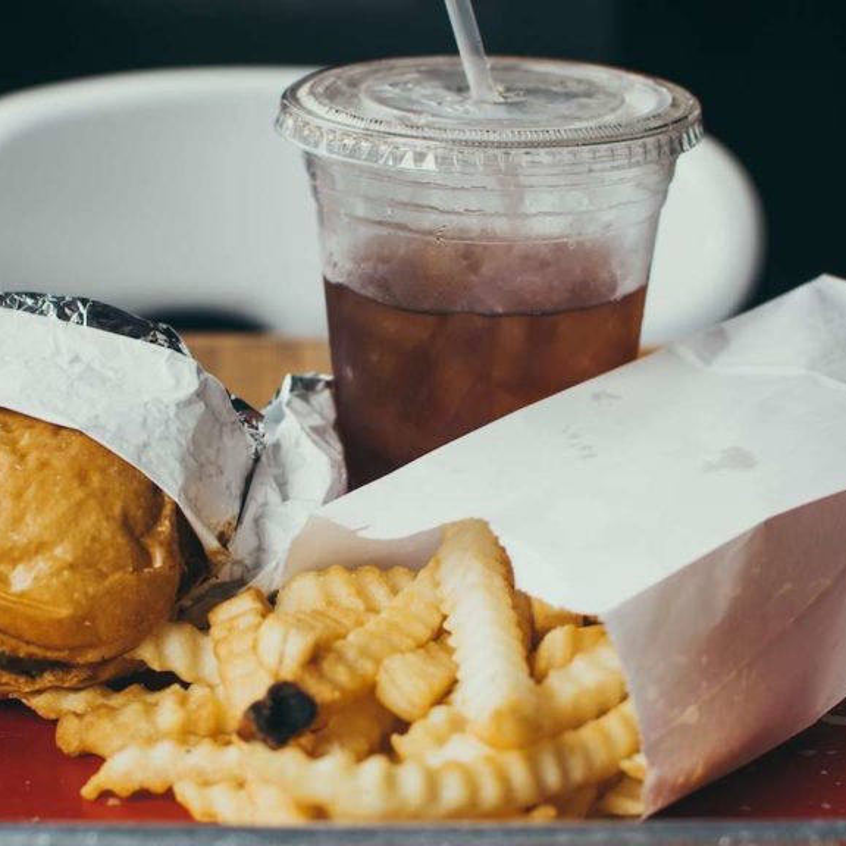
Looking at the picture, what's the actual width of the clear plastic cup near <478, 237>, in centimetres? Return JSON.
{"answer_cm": 10.7}
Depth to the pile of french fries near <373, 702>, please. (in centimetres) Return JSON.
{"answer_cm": 45.6}
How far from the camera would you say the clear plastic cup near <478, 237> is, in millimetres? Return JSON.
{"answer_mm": 529}
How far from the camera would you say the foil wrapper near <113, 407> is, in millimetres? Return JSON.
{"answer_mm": 488}
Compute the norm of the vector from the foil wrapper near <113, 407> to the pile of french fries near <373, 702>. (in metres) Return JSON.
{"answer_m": 0.091}
